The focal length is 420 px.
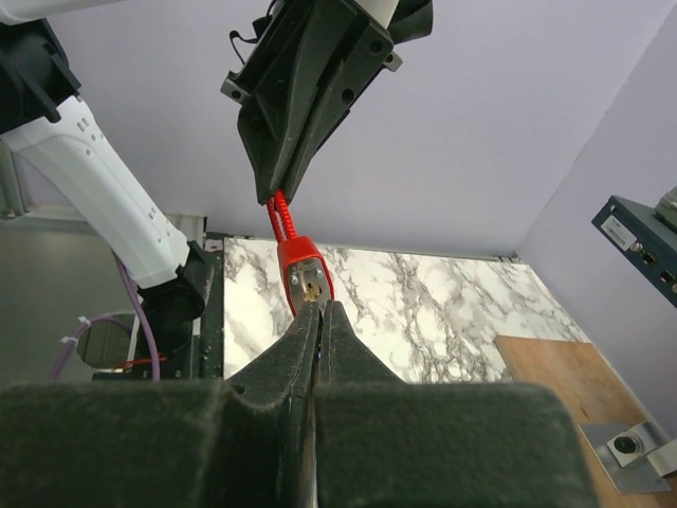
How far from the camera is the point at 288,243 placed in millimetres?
178

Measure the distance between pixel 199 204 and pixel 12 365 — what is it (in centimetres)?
38.6

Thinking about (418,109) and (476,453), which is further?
(418,109)

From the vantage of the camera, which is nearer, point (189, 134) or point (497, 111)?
point (189, 134)

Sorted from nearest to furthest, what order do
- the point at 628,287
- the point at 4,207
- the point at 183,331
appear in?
the point at 183,331 < the point at 4,207 < the point at 628,287

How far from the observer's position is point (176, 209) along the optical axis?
2.511ft

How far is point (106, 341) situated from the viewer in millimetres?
534

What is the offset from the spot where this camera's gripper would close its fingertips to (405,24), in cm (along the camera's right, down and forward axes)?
(5.5, -19.5, 16.3)

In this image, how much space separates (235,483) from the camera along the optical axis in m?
0.040

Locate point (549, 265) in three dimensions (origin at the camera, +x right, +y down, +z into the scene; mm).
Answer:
(478, 20, 948)

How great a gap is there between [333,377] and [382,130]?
2.372 feet

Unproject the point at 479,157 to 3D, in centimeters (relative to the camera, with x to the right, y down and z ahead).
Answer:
(28.0, -20.0, 83.7)

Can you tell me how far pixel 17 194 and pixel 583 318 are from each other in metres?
1.061

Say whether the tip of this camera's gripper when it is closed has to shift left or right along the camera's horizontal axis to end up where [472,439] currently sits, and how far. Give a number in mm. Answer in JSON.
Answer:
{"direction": "right", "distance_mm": 16}

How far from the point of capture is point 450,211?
35.97 inches

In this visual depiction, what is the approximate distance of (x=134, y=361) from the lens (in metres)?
0.517

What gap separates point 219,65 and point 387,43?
467 mm

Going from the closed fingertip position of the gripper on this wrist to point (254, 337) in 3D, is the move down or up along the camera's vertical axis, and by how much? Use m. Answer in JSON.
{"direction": "down", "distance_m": 0.099}

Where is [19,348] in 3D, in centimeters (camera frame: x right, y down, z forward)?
(-39.0, 11.2, 49.8)

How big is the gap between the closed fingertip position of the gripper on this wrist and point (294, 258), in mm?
29

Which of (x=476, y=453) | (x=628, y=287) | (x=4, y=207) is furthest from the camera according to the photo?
(x=628, y=287)

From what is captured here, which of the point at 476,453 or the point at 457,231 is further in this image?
the point at 457,231

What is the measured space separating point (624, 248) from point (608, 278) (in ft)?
1.201

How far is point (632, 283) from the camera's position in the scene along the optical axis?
76.3cm

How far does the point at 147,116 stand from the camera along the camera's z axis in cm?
65.1

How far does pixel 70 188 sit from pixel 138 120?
31.4 centimetres

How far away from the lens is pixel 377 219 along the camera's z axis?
884 millimetres
